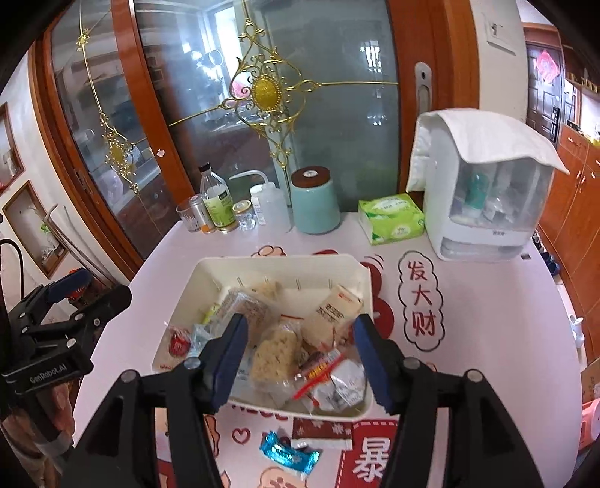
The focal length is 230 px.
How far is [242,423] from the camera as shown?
0.897 feet

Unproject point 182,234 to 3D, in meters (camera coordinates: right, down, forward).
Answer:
(-0.378, -0.075, 0.658)

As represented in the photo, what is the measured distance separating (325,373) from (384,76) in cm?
55.3

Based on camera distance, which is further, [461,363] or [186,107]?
[186,107]

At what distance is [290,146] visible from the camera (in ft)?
1.697

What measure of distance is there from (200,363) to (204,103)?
1.978ft

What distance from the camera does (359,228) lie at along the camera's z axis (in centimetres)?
53.1

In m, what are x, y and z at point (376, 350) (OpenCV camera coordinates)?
(0.032, 0.038, 0.087)

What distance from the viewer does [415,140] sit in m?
0.371

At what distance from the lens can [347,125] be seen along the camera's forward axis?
0.455 metres

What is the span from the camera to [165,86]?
404 mm

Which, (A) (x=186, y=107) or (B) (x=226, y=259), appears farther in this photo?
(A) (x=186, y=107)

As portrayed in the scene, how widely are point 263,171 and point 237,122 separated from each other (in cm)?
15.3

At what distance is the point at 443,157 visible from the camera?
0.309 m

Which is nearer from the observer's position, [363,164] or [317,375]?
[317,375]

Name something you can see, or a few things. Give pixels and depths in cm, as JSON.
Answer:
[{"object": "small beige carton", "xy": [333, 312], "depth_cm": 36.7}, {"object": "brown sachet", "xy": [322, 436], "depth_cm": 23.7}, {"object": "blue candy wrapper", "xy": [288, 455], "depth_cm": 21.5}, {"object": "white tray", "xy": [281, 258], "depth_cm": 38.3}]

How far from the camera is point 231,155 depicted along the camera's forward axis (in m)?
0.551

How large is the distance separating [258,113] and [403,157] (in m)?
0.356
